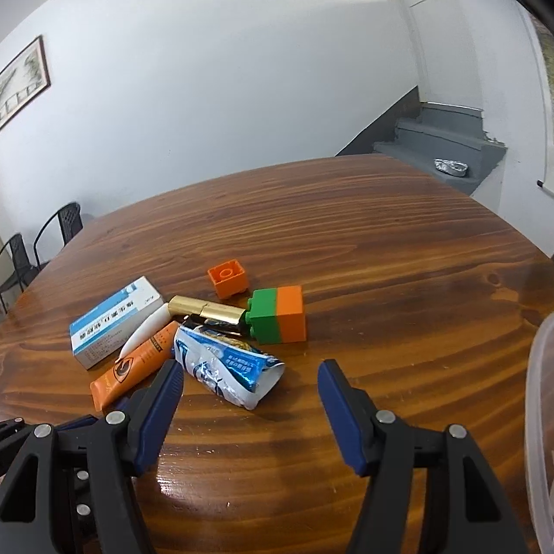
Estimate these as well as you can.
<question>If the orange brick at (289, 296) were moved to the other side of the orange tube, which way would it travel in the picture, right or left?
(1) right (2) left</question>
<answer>2</answer>
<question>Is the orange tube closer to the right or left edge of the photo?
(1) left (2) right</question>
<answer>1</answer>
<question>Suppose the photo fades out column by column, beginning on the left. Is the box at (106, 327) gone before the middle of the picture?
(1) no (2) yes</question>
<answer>2</answer>
